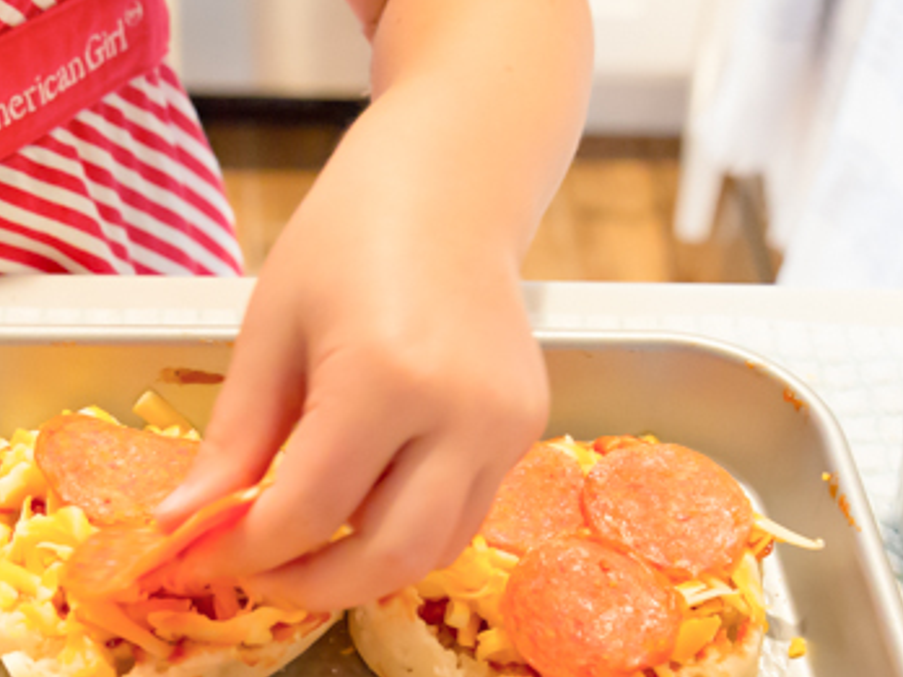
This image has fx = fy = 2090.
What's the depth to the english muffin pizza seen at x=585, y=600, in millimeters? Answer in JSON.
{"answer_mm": 433}
